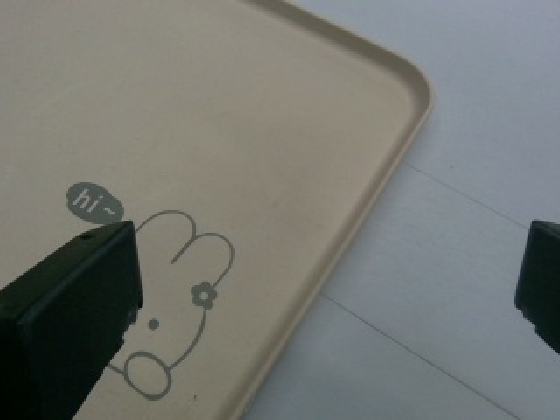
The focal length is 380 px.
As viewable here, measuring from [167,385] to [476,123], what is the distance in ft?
0.740

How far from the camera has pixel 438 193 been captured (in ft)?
0.687

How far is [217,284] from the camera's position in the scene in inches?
6.97

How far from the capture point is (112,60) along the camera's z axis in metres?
0.238

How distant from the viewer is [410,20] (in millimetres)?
274

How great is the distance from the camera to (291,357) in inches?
6.52

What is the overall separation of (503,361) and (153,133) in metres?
0.211

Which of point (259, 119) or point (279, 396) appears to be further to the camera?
point (259, 119)

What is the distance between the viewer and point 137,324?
0.167 metres

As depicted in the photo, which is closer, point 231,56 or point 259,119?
point 259,119

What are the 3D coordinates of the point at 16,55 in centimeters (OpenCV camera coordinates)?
(-16.1, -9.5, 23.6)

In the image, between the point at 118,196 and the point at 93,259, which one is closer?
the point at 93,259

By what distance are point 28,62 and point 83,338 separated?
230 mm

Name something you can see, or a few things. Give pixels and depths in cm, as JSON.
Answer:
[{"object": "rabbit drawing", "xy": [175, 289], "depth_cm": 17.5}]

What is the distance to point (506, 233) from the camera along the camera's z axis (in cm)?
20.1

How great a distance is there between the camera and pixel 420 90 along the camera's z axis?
235 mm

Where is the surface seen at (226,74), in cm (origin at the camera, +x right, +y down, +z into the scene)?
(-3.3, -8.5, 23.8)

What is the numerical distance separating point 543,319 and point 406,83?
19.1 centimetres
